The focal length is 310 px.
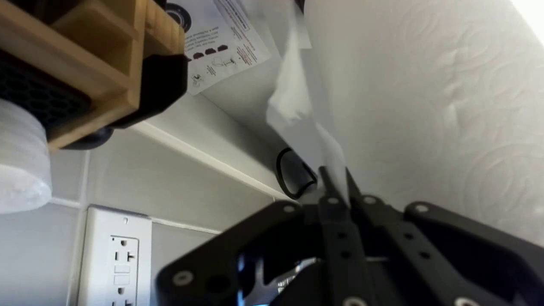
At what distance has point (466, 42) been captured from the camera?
16.9 centimetres

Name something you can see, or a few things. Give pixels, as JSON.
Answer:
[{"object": "paper towel", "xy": [295, 110]}]

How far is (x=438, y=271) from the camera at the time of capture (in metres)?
0.079

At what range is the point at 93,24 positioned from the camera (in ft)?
0.569

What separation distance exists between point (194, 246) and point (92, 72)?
28.0 cm

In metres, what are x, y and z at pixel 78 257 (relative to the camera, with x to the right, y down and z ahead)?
(-0.159, 0.086, 0.259)

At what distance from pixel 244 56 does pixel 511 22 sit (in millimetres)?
306

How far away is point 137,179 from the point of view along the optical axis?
338 millimetres

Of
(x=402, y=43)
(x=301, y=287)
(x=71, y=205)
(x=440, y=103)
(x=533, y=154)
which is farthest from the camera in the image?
(x=71, y=205)

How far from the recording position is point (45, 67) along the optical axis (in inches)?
5.88

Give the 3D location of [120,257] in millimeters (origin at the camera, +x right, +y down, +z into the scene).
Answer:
(-139, 96, 289)

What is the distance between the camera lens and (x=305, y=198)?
75.5 centimetres

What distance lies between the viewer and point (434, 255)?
88mm

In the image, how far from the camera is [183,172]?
412 millimetres

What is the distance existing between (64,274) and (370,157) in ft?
0.810

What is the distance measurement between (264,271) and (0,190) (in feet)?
0.445

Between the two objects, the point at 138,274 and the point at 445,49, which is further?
the point at 138,274

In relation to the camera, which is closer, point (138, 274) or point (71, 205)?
point (71, 205)
